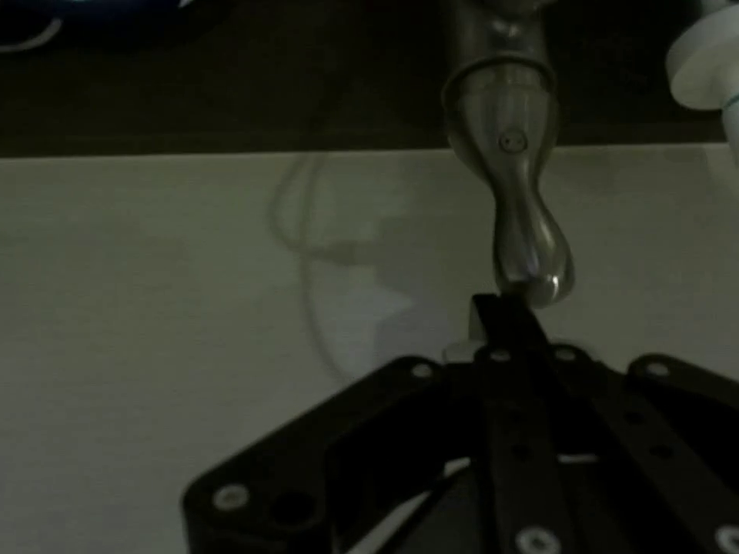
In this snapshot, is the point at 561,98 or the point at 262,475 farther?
the point at 561,98

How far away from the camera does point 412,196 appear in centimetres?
34.5

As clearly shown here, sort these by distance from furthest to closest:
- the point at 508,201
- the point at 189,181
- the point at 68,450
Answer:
the point at 189,181 → the point at 68,450 → the point at 508,201

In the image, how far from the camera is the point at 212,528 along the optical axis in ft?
0.27

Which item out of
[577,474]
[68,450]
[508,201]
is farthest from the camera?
[68,450]

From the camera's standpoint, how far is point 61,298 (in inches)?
13.30

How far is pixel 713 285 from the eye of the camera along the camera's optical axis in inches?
12.67

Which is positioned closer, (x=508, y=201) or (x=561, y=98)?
(x=508, y=201)

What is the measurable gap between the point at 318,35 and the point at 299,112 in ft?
0.17

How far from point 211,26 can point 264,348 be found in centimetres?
20.5

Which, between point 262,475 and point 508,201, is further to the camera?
point 508,201

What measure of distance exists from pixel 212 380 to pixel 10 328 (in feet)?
0.39

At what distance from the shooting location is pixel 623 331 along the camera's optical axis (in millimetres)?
318

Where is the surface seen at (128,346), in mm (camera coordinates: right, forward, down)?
(-137, 329, 40)

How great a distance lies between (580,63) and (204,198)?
0.24m

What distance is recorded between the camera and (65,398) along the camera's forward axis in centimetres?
32.3

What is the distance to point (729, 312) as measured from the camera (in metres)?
0.32

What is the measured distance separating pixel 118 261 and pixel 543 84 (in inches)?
10.08

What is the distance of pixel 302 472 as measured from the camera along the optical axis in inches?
3.61

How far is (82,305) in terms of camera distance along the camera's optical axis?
0.34 metres

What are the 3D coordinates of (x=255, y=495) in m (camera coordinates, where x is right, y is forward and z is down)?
(-0.017, 0.087, 0.033)

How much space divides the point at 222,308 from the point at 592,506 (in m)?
0.28

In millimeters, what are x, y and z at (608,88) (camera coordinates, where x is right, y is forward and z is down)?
(141, 327, -111)
